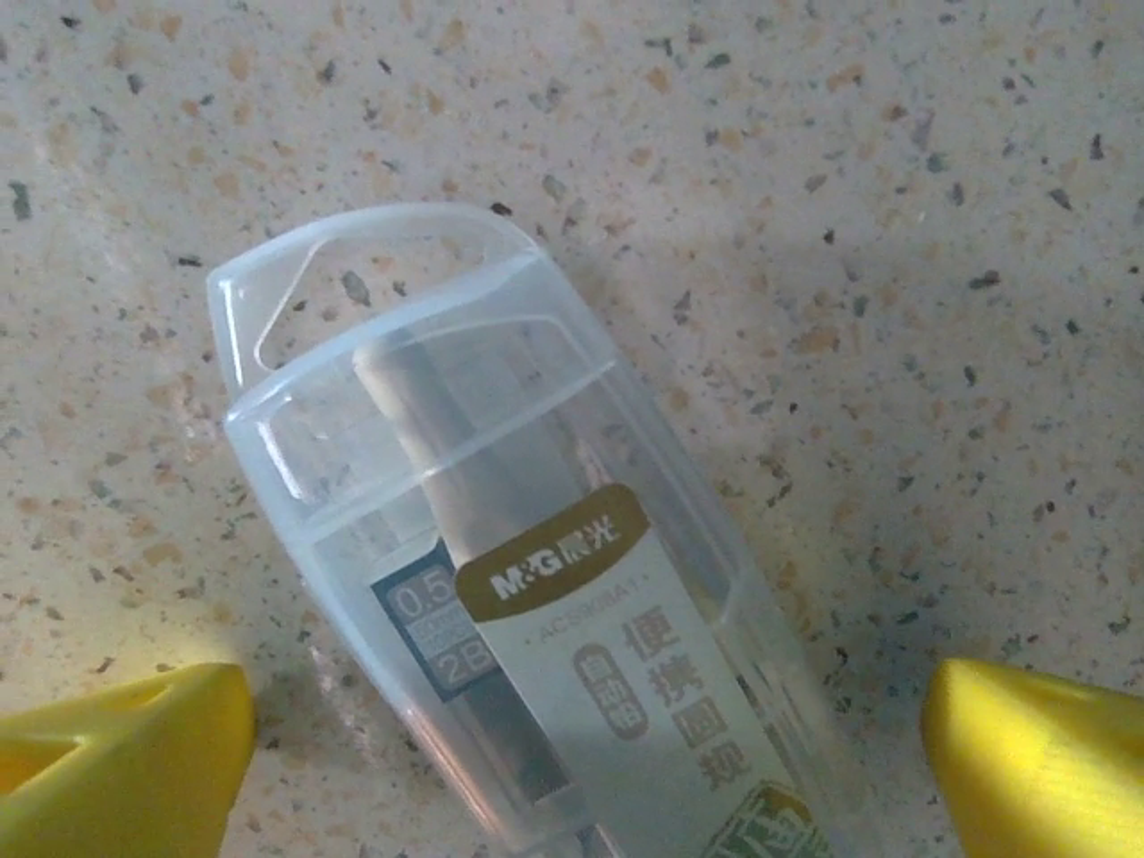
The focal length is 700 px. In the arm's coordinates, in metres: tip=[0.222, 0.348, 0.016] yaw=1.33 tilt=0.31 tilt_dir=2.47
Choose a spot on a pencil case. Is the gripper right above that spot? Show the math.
Pencil case: pixel (537, 626)
Spot straight below the gripper: (585, 696)
Offset right in the picture ≈ -0.006 m
Offset up in the picture ≈ 0.017 m
Picture right, in the arm's axes = (cos(yaw), sin(yaw)) = (cos(1.33), sin(1.33)) = (0.238, 0.971)
Picture up, in the arm's axes = (-sin(yaw), cos(yaw)) = (-0.971, 0.238)
Move = offset right × picture right + offset up × picture up = -0.006 × (0.238, 0.971) + 0.017 × (-0.971, 0.238) = (-0.018, -0.002) m
New position = tip + move = (0.222, 0.348) + (-0.018, -0.002) = (0.204, 0.346) m
Length of the move = √((-0.018)² + (-0.002)²) = 0.018 m
Lined up (within 0.02 m)? 0.018 < 0.02, so yes
